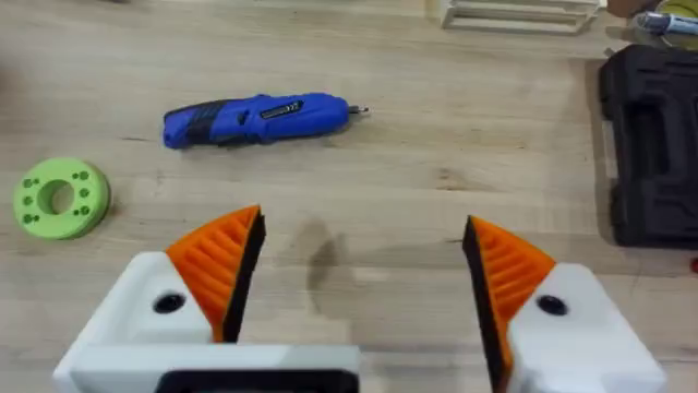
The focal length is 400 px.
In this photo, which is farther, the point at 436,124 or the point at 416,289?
the point at 436,124

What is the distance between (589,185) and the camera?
0.48 m

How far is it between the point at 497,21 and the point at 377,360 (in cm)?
44.1

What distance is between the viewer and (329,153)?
476 millimetres

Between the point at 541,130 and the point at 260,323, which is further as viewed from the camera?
the point at 541,130

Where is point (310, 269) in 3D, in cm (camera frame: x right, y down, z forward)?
(-4.8, 8.7, 44.5)

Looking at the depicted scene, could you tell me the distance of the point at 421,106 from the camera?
0.50 meters

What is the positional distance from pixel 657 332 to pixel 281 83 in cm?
52.3

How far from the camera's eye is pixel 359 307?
1.440 feet

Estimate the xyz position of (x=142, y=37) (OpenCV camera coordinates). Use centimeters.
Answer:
(-26.4, -19.1, 49.7)

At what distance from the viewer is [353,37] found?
513 millimetres

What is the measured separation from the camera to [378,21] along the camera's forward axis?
1.706 ft

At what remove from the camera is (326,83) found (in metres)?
0.50

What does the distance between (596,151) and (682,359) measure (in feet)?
0.82

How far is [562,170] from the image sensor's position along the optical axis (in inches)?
19.17

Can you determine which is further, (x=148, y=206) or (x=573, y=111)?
(x=573, y=111)

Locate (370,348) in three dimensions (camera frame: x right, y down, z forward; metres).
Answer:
(0.018, 0.170, 0.430)

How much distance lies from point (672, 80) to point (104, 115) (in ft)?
2.16

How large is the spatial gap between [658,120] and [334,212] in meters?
0.38

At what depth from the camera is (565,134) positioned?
49.8 centimetres

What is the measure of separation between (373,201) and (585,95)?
1.012 ft
